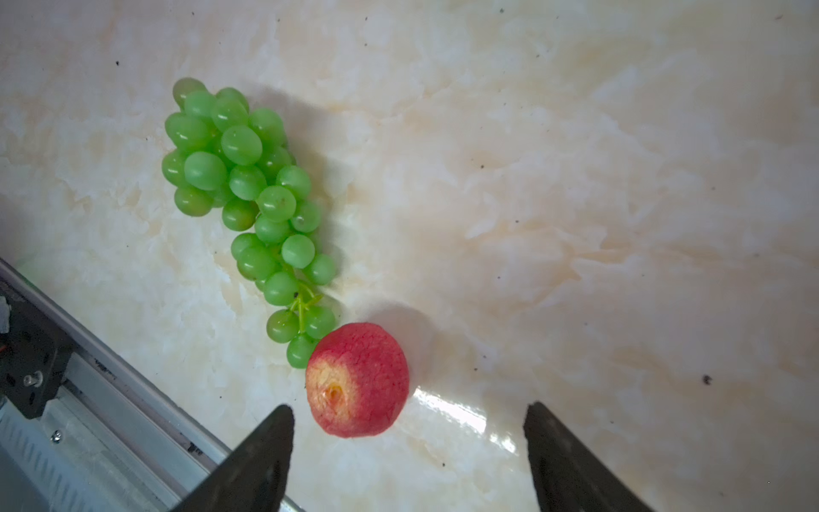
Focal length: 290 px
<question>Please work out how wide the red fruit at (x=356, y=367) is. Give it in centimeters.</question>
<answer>4.9 centimeters</answer>
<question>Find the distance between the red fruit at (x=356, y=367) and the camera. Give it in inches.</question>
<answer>5.1 inches</answer>
